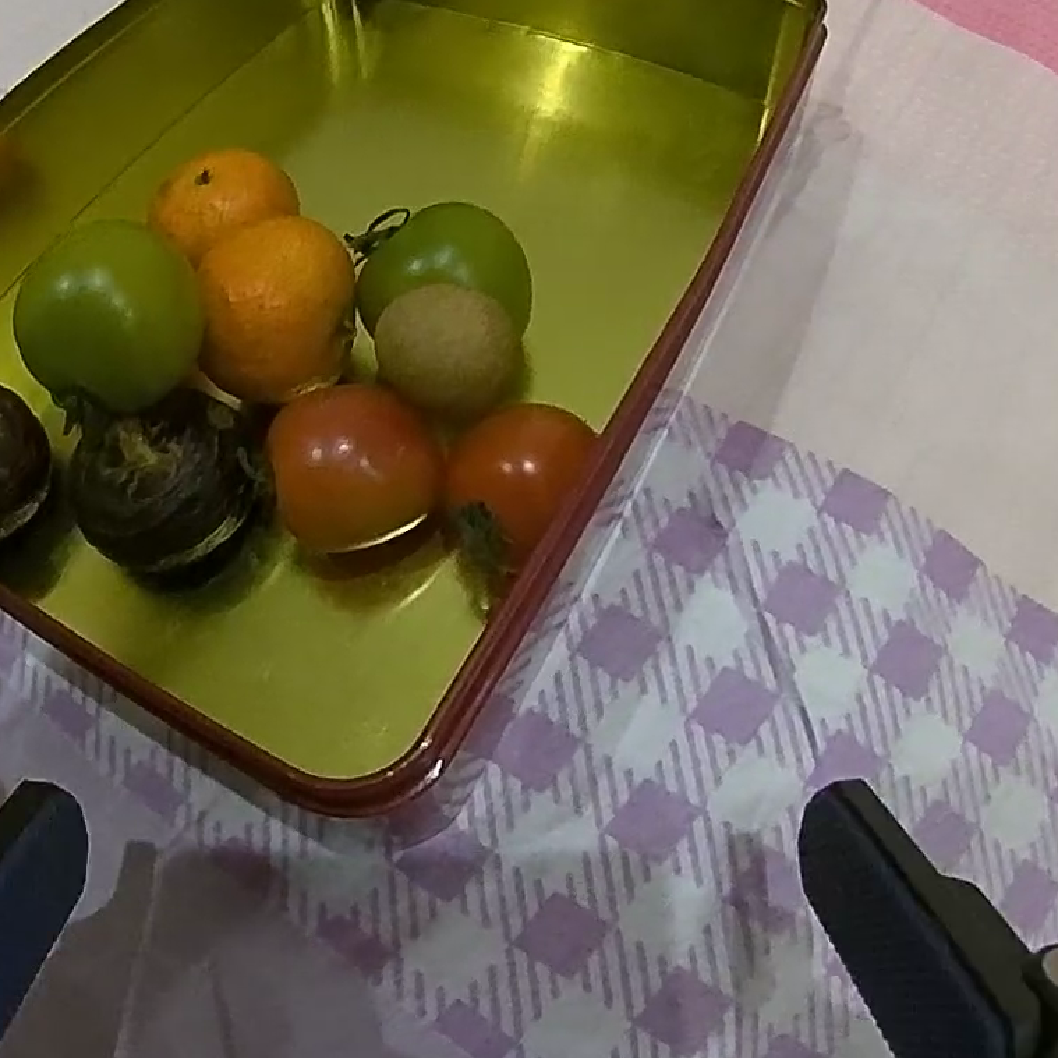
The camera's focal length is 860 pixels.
Query: Starting your eye at the small tan round fruit at (445,345) in the image and moving it to the large green tomato at (112,300), does your gaze move left or right?
Result: left
Query: Imagine looking back at the camera from the far side of the scene. Would the large green tomato at (112,300) be on your left or right compared to the small tan round fruit at (445,345)?
Result: right
